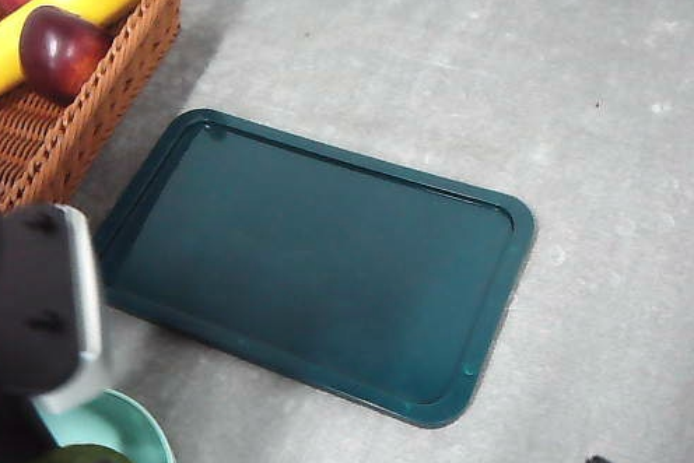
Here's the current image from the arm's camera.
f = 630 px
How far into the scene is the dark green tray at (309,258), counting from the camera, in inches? 16.2 inches
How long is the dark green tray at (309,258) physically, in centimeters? 27.5 centimeters
